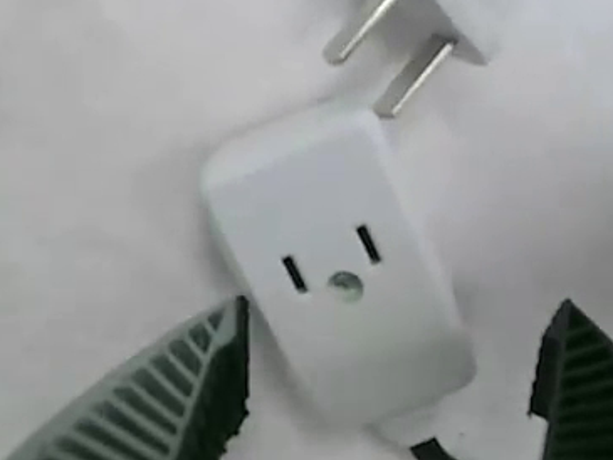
What's the camera's distance to the outlet socket at (333, 264), in centimeters? A rough figure will do. -> 13 cm
Tell me how far it is between the outlet socket at (333, 264) and the spot at pixel (371, 61). Report lengths in centimeters. A rough figure will do. -> 3 cm
How far is the spot at pixel (247, 128) to the spot at pixel (9, 42), in centimeters? A rough figure will do. -> 4 cm
